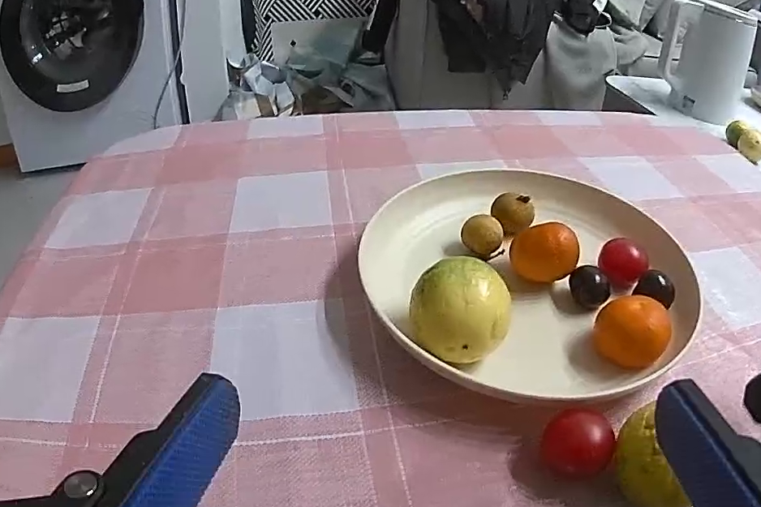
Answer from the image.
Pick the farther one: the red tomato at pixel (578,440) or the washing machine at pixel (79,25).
washing machine
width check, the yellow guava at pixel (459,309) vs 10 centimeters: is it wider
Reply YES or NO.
NO
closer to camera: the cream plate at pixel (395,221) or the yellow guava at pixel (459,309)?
yellow guava
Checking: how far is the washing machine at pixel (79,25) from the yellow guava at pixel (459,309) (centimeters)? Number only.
160.6
